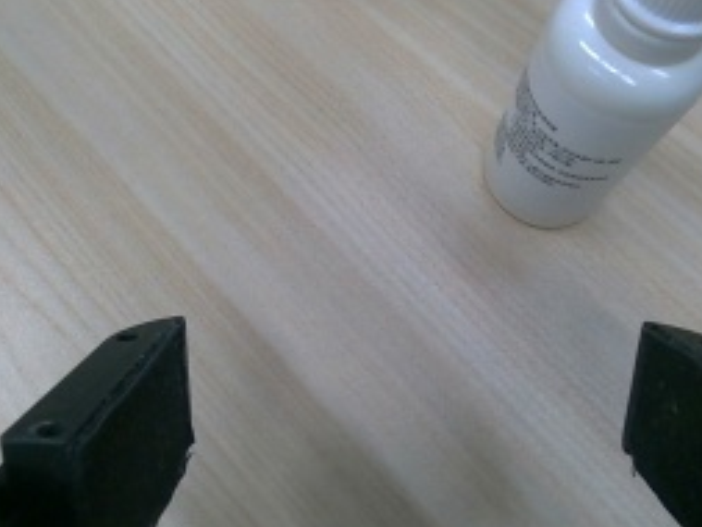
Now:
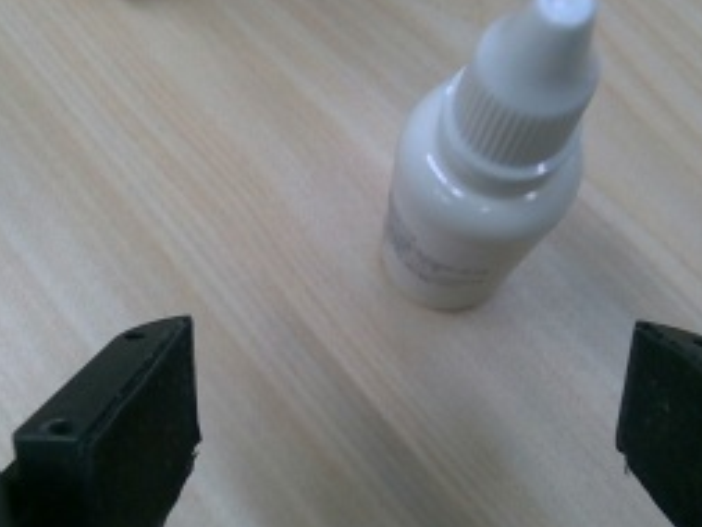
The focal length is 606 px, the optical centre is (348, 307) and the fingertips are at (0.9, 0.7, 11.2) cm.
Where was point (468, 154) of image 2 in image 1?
[635, 8]
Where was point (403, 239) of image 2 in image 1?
[539, 134]
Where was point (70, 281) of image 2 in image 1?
[183, 211]
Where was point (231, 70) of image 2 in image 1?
[324, 18]
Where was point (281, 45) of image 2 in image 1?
out of view
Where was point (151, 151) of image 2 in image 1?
[252, 89]
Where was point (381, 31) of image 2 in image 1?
out of view
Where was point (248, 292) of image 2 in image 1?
[360, 217]
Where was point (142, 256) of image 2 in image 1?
[253, 185]
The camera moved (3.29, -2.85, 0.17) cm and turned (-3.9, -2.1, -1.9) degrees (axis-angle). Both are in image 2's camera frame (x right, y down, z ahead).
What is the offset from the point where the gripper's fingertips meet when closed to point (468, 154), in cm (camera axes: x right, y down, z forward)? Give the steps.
In image 1: (635, 8)
Lens distortion: small
With the camera's turn undone = (635, 8) rotated by (3.9, 2.1, 1.9) degrees = (685, -41)
Shift in x = 685 - 468 = 217 px
Pixels from centre = 685 - 348 = 337 px
Depth = (focal length * move right - pixels from centre * move ahead) / shift = (606 * 3.29 - 337 * 0.17) / 217 = (1993.74 - 57.29) / 217 = 1936.45 / 217 = 8.9 cm
Right of the camera = (x - centre x) * depth / focal length = (468 - 348) * 8.9 / 606 = 1.8 cm
Down from the camera = (y - centre y) * depth / focal length = (154 - 307) * 8.9 / 606 = -2.2 cm
From the fingertips = (right, down, depth) - fingertips = (1.8, -2.2, 8.9) - (0.9, 0.7, 11.2) = (0.9, -2.9, -2.3) cm
Between the fingers? no
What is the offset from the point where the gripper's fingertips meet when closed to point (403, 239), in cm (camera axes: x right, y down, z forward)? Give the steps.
In image 1: (539, 134)
Lens distortion: small
With the camera's turn undone = (539, 134) rotated by (3.9, 2.1, 1.9) degrees = (575, 93)
Shift in x = 575 - 403 = 172 px
Pixels from centre = 575 - 348 = 227 px
Depth = (focal length * move right - pixels from centre * move ahead) / shift = (606 * 3.29 - 227 * 0.17) / 172 = (1993.74 - 38.59) / 172 = 1955.15 / 172 = 11.4 cm
Right of the camera = (x - centre x) * depth / focal length = (403 - 348) * 11.4 / 606 = 1.0 cm
Down from the camera = (y - centre y) * depth / focal length = (239 - 307) * 11.4 / 606 = -1.3 cm
From the fingertips = (right, down, depth) - fingertips = (1.0, -1.3, 11.4) - (0.9, 0.7, 11.2) = (0.1, -2.0, 0.2) cm
Between the fingers? no
